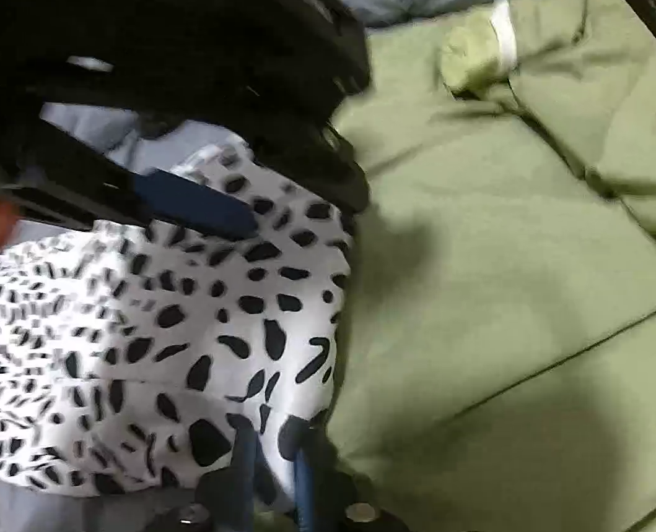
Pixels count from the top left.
- Camera distance of the spot at (473, 88)?
- 20.4 cm
- How distant is the spot at (473, 88) from the spot at (252, 189)?
- 14.9 cm
- distance camera the spot at (214, 229)
- 15.4 cm
- I'd like the distance from the camera to the spot at (252, 189).
- 18.3 cm
